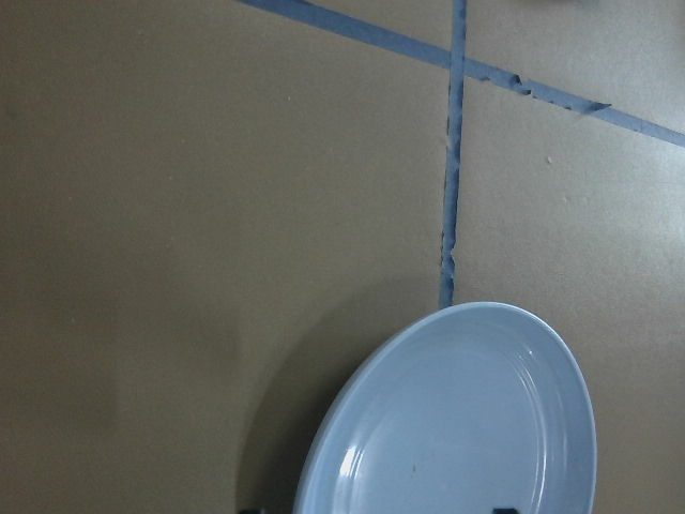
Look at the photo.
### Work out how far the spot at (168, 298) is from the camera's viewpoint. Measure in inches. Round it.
About 8 in

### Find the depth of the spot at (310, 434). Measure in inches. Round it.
About 9 in

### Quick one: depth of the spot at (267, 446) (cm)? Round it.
About 22 cm

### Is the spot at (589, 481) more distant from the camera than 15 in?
No

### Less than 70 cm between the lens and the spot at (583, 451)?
Yes

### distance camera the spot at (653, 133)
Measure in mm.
About 370 mm

